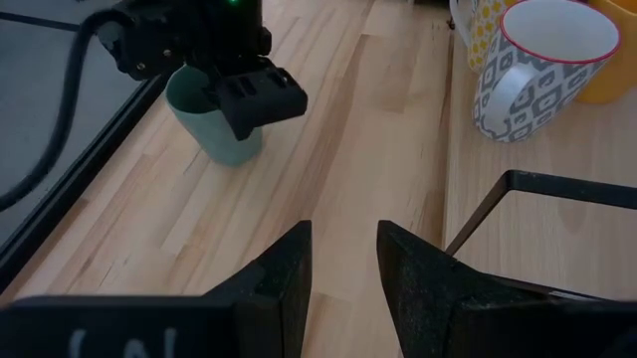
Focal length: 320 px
<question>In centimeters, what are the coordinates of the handle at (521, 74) in a camera-aligned frame (x forward, y left, z up) whose origin is the gripper's fingertip point?</question>
<answer>13.0, -14.0, 10.0</answer>
